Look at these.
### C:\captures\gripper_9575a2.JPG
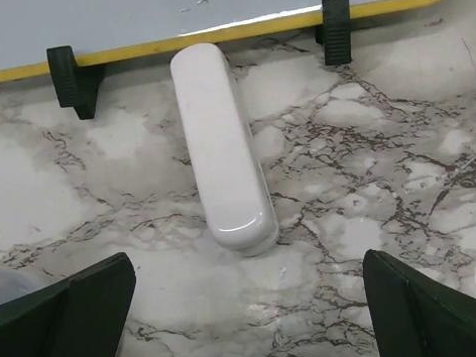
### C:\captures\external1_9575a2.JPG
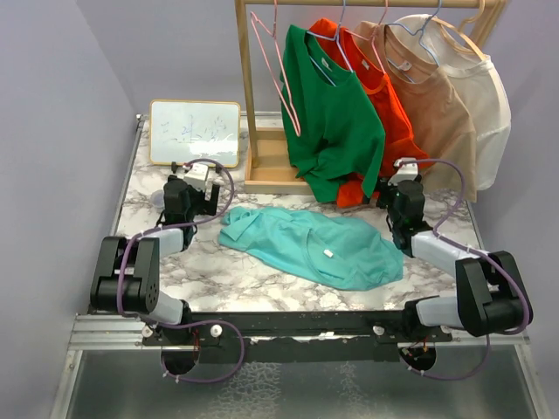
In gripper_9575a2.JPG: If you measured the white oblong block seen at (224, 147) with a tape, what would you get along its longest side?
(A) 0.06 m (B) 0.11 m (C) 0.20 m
(B)
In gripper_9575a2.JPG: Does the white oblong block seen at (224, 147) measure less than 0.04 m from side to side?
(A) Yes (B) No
(A)
